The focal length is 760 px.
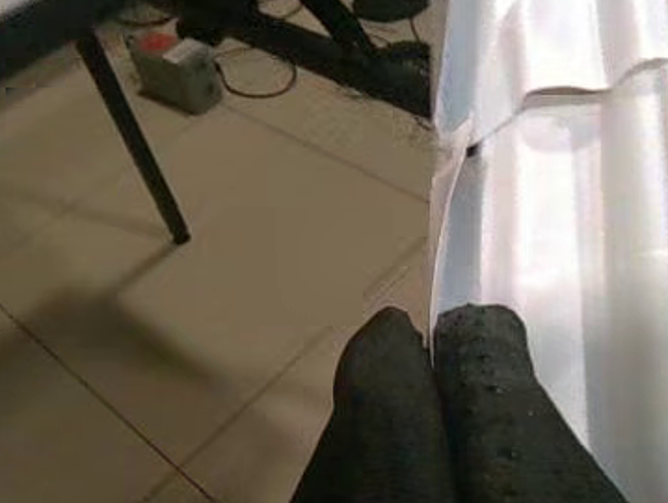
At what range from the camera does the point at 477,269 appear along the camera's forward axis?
11.4 centimetres

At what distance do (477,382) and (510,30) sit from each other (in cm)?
9.0

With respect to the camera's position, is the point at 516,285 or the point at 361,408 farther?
the point at 516,285

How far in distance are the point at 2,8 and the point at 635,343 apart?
0.757 ft

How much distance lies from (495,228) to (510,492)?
0.064 meters

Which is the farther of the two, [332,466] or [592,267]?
[592,267]

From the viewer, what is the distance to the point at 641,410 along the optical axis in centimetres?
9.5

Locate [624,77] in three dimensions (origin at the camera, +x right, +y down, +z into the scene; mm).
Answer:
(50, -30, 131)

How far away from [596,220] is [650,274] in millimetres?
14

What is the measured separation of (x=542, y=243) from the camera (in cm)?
11.7

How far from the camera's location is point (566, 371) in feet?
0.344

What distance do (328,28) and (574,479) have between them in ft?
1.635

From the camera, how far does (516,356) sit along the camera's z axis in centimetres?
8.0

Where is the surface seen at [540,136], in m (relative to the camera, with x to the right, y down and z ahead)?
(0.035, -0.019, 0.129)

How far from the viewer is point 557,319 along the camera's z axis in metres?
0.109

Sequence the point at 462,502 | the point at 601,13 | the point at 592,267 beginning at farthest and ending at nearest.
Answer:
the point at 601,13 > the point at 592,267 > the point at 462,502

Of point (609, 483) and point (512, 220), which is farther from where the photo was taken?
point (512, 220)

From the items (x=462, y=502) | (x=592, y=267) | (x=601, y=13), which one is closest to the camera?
(x=462, y=502)

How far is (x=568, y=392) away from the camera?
0.103 m

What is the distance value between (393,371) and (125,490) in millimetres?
891

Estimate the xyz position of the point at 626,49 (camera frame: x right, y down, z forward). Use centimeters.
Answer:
(5.1, -3.6, 13.3)

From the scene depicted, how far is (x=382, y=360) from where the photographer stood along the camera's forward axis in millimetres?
79

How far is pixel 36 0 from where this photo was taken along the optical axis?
10.10 inches
